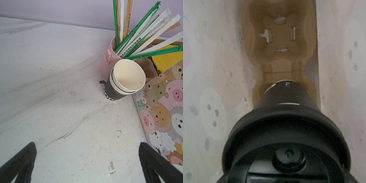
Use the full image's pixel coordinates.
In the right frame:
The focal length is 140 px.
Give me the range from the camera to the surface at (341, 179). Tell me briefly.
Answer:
Estimated at 6.7 cm.
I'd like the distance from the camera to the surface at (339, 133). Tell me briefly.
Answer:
About 7.2 cm from the camera.
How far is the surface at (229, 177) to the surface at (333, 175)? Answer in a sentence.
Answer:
The distance is about 5.3 cm.
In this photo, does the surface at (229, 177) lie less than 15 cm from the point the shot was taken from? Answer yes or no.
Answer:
Yes
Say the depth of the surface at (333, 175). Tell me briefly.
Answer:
About 6.7 cm.
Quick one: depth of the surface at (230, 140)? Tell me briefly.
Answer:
Estimated at 7.6 cm.
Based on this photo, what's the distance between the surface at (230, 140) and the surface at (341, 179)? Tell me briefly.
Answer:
6.2 cm or so.
